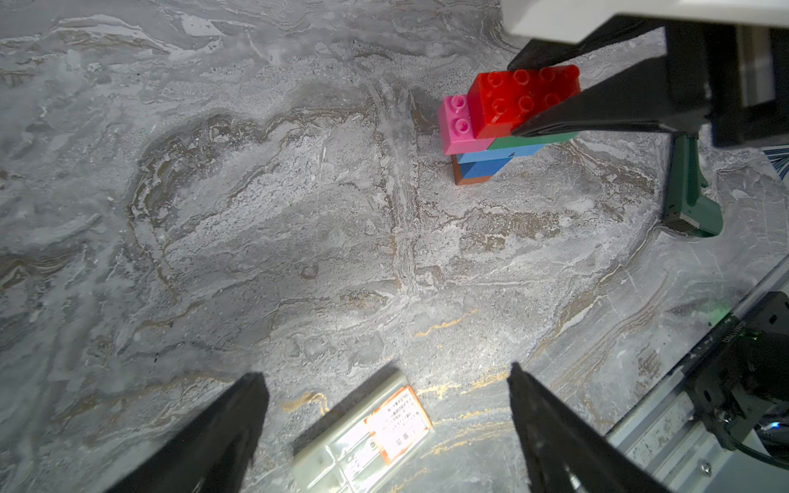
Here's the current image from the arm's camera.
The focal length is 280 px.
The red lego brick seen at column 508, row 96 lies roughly 0.166 metres from the fingertips.
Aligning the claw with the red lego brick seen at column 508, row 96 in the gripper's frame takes 0.073 metres right and 0.082 metres up.
